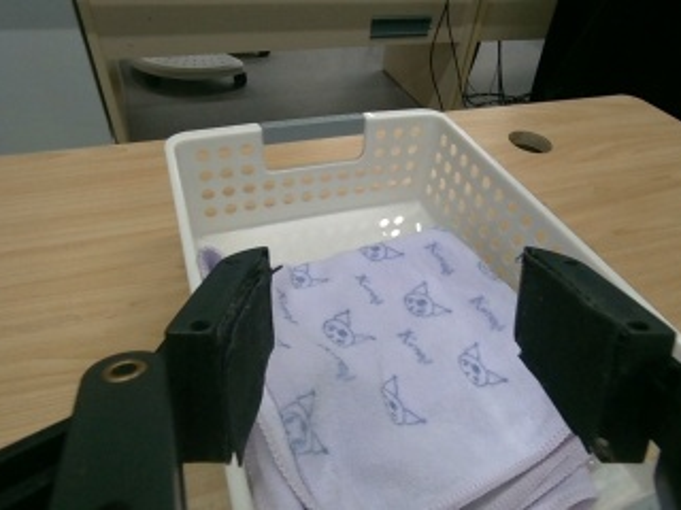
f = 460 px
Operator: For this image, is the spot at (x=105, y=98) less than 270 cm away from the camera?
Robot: yes
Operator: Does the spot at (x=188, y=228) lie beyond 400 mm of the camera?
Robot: no
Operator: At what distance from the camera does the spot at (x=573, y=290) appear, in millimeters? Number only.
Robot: 82
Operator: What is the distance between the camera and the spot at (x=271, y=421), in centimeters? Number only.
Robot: 19
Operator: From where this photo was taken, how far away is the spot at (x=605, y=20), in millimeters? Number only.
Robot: 1178
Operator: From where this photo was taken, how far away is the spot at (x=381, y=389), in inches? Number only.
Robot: 9
